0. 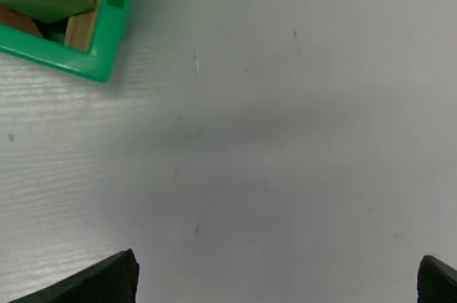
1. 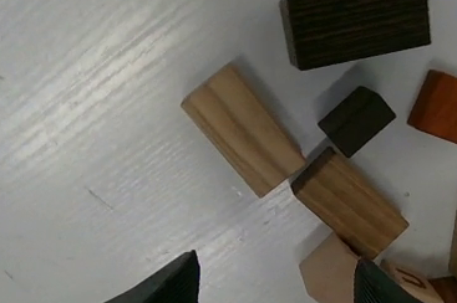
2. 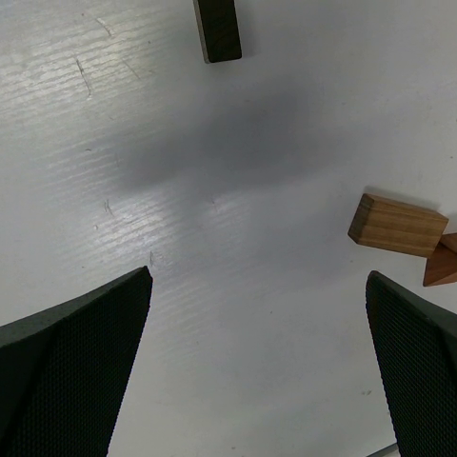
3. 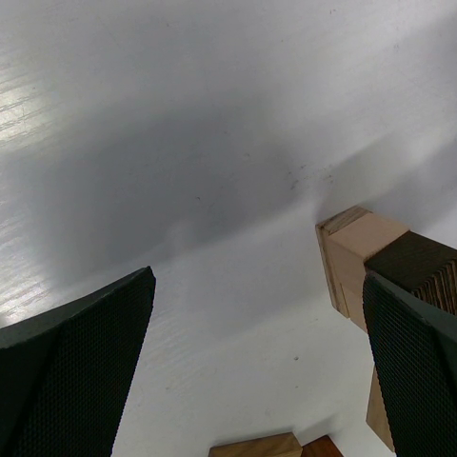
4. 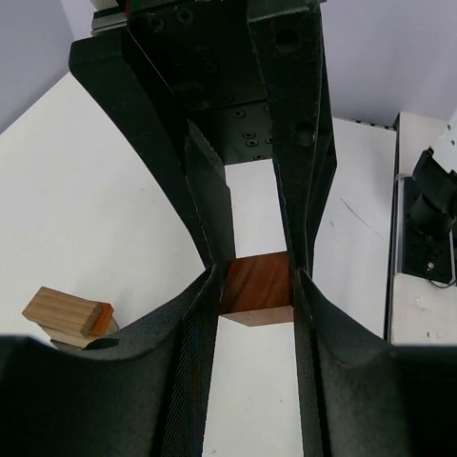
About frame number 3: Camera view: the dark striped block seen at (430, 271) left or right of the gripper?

right

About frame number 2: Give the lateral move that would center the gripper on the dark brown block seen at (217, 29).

left 1.7 centimeters

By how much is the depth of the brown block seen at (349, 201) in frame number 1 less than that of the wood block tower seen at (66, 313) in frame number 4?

8.4 centimeters

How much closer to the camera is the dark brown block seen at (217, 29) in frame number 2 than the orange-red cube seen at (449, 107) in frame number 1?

8.4 centimeters

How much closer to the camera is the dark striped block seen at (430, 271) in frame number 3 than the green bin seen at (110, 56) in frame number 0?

5.8 centimeters

